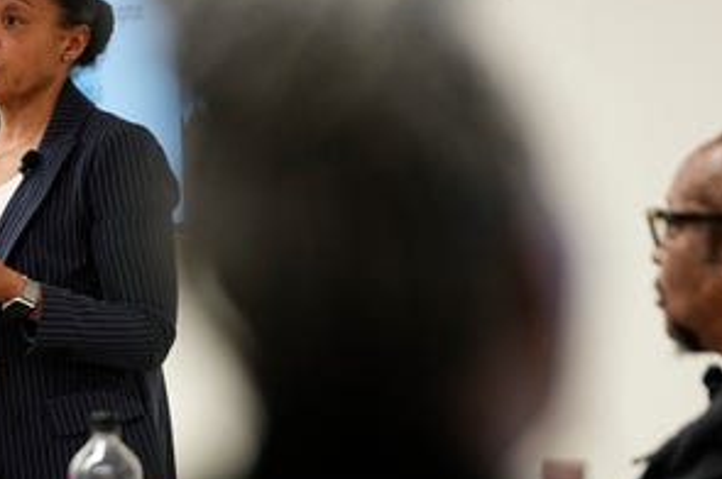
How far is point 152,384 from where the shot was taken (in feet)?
25.2

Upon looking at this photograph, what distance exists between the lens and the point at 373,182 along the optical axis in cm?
168

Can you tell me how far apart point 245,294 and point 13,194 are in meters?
6.03

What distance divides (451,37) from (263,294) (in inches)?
4.6

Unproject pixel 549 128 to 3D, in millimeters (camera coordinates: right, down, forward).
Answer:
(71, -42, 1734)

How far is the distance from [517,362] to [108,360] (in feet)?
18.7

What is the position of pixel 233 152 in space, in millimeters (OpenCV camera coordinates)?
(-48, -33, 1741)

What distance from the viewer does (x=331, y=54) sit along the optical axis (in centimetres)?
172

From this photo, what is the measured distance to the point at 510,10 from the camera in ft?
34.0

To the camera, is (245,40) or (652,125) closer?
(245,40)

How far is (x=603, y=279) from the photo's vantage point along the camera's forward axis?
1.78m

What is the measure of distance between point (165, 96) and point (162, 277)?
5.48 metres

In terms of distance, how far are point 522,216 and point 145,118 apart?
10089 millimetres

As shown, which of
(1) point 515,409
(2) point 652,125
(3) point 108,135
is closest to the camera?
(1) point 515,409

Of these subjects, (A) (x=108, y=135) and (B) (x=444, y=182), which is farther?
(A) (x=108, y=135)

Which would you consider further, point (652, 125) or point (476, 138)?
point (652, 125)

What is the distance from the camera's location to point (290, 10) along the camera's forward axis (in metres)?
1.75

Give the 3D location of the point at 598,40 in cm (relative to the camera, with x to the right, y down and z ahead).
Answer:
(52, -44, 1018)

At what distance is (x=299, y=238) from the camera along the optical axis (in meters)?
1.69

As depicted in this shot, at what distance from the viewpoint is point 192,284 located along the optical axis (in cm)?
177

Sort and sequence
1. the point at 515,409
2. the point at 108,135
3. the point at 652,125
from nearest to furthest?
the point at 515,409, the point at 108,135, the point at 652,125

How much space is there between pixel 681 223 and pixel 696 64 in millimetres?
3966

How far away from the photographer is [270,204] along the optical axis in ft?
5.60
